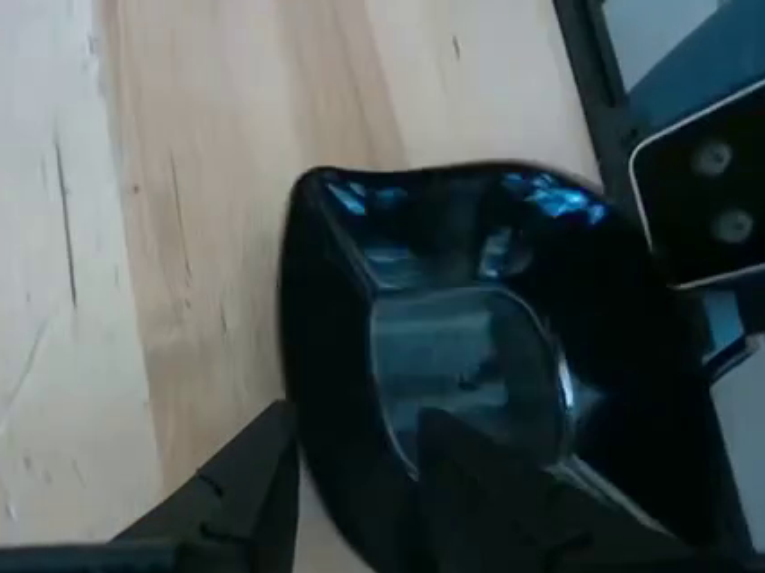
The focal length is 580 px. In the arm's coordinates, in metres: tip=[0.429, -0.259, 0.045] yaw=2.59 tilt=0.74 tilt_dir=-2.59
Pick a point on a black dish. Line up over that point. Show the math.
Black dish: at (496, 388)
Where the gripper would land: (354, 432)
Offset right in the image ~ 0.038 m
Offset up in the image ~ 0.011 m
Image right, in the arm's axes = (cos(yaw), sin(yaw)) = (cos(2.59), sin(2.59)) = (-0.852, 0.524)
Image up, in the arm's axes = (-sin(yaw), cos(yaw)) = (-0.524, -0.852)
Move = offset right * image right + offset up * image up = 0.038 * (-0.852, 0.524) + 0.011 * (-0.524, -0.852) = (-0.038, 0.011) m
Goal = tip + move = (0.429, -0.259) + (-0.038, 0.011) = (0.391, -0.248) m
Distance to move = sqrt((-0.038)**2 + 0.011**2) = 0.040 m
Lined up before the move (within 0.02 m)? 0.040 >= 0.02, so no
